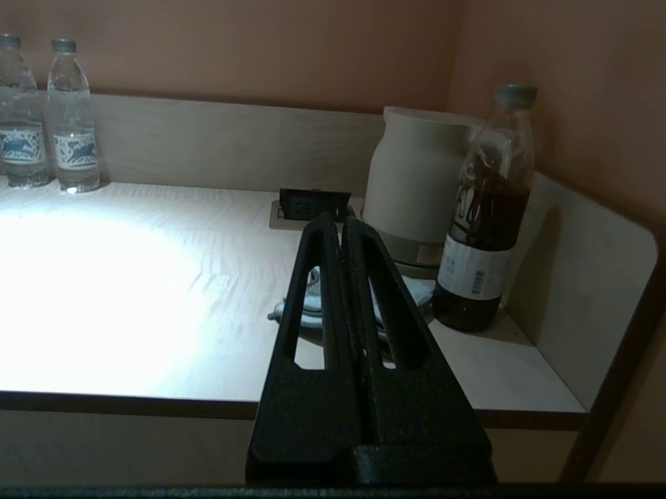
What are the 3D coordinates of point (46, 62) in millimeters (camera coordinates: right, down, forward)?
(-472, -307, 702)

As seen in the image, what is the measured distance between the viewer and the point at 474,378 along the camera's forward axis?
0.397 metres

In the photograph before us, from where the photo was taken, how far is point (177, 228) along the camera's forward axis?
0.624 meters

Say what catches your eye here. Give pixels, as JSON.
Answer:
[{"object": "cloth", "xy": [306, 305]}]

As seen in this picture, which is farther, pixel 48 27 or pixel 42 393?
pixel 48 27

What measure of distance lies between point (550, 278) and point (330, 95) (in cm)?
49.0

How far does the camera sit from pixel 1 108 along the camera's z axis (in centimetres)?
65.9

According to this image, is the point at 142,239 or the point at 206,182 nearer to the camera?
the point at 142,239

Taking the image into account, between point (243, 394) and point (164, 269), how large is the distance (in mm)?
228

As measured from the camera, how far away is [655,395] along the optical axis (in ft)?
1.090

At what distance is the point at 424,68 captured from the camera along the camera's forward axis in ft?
2.481

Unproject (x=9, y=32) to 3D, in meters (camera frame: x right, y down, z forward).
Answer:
(-0.517, -0.347, 0.679)

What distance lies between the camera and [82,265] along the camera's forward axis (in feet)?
1.643

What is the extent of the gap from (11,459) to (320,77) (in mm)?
659

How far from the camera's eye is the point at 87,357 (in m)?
0.359

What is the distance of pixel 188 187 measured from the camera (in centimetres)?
78.9

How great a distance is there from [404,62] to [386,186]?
0.320 m

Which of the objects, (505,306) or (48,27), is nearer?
(505,306)
